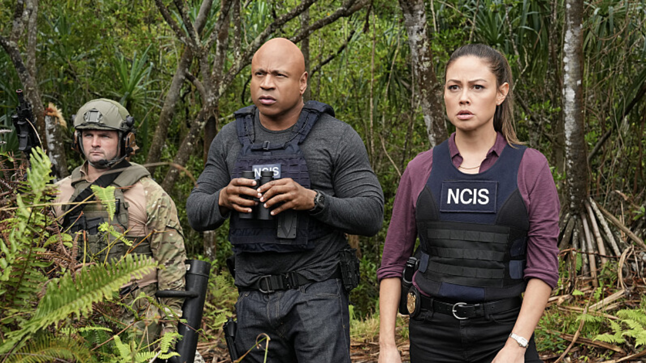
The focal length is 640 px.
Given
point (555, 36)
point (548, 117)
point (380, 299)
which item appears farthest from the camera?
point (548, 117)

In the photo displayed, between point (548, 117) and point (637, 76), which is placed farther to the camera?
point (548, 117)

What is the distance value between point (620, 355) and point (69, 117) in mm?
6020

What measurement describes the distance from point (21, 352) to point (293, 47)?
1.84m

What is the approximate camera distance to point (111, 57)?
7.71m

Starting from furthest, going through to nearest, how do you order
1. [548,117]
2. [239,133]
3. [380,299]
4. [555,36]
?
[548,117] → [555,36] → [239,133] → [380,299]

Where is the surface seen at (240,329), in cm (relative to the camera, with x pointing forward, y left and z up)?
(261, 34, -61)

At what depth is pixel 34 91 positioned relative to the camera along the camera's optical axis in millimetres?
5414

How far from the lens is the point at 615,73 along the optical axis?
19.0 ft

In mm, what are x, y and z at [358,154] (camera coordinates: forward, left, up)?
(2604, -145, 109)

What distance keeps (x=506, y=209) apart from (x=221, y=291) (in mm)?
4595

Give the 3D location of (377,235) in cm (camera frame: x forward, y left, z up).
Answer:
(859, -73, -72)

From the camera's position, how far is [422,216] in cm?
213

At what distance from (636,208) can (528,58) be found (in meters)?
2.43

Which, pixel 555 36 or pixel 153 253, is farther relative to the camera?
pixel 555 36

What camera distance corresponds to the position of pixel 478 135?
2135mm

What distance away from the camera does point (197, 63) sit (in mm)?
7645

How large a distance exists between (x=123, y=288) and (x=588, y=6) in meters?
4.53

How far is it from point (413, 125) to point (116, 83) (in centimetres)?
373

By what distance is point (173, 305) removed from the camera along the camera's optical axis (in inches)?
117

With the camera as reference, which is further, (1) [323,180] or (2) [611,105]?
(2) [611,105]

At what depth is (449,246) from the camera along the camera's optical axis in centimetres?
205

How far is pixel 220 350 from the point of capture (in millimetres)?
4902
